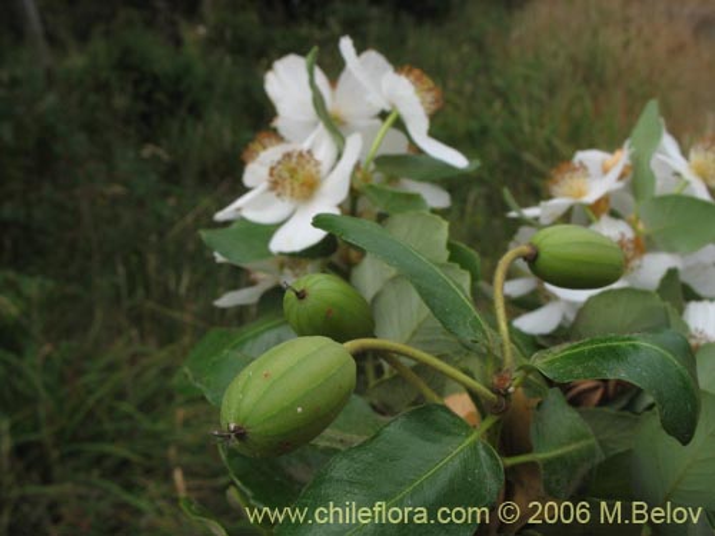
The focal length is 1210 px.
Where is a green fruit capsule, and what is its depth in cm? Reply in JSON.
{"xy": [288, 396], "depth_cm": 19.2}
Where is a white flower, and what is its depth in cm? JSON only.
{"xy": [295, 190], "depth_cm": 26.1}
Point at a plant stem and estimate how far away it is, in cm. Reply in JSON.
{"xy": [423, 360], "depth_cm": 20.1}
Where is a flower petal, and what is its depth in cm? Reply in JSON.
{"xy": [366, 70], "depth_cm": 26.7}
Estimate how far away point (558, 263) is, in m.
0.227
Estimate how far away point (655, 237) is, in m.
0.263
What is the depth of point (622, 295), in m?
0.233
